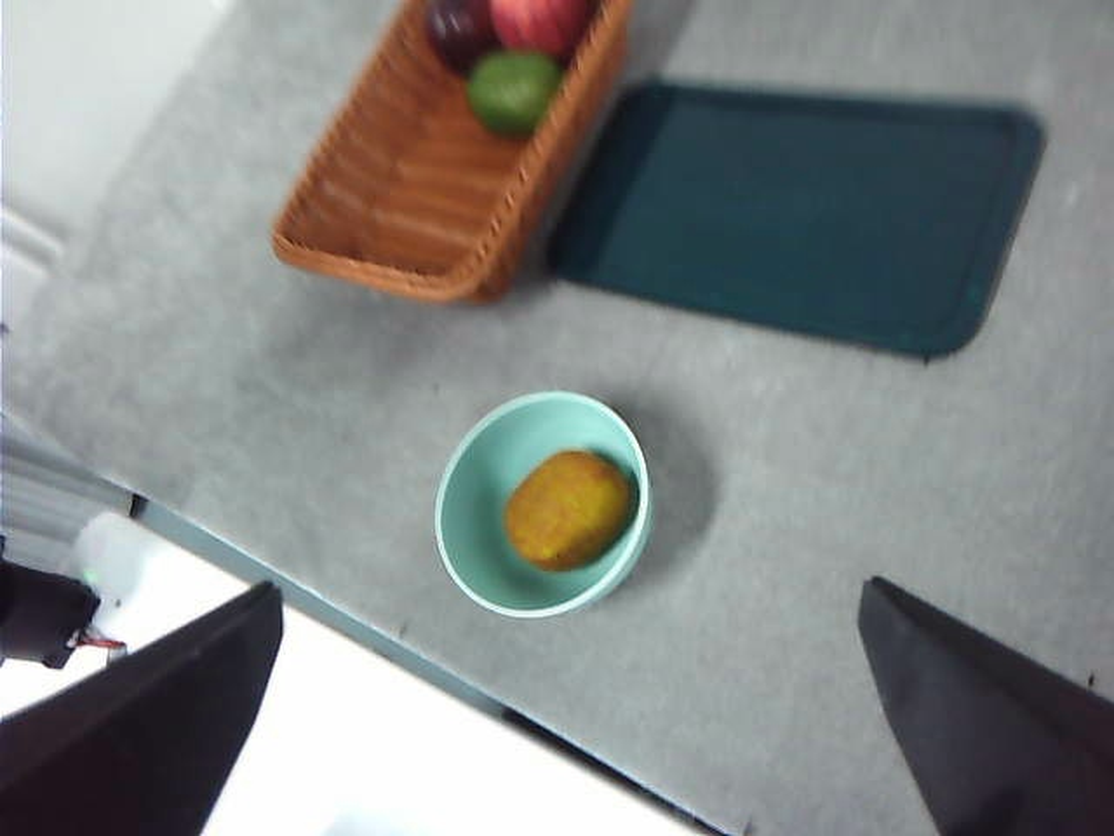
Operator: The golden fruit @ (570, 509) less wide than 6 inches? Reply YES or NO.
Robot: YES
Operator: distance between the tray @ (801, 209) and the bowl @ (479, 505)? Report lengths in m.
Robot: 0.258 metres
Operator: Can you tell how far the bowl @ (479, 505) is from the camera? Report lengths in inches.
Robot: 17.6 inches
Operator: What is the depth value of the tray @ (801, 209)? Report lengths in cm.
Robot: 46.8 centimetres
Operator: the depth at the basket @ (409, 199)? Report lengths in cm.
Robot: 59.3 centimetres
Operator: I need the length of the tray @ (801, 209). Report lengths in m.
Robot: 0.267 metres
